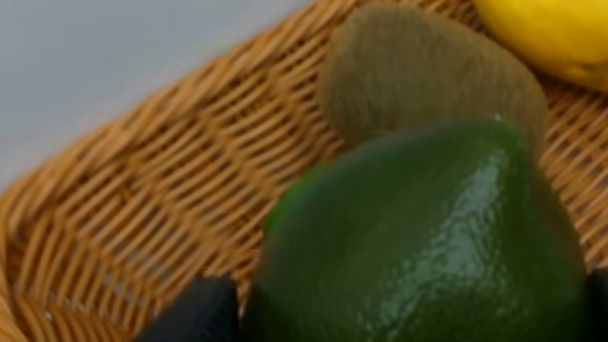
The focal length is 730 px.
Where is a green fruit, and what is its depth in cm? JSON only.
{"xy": [405, 66], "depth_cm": 20.4}
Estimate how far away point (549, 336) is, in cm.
9.4
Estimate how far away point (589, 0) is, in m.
0.225
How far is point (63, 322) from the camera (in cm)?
19.1
